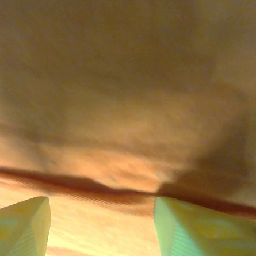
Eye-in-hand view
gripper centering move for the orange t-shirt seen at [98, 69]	0.00 metres to the left; 0.06 metres up
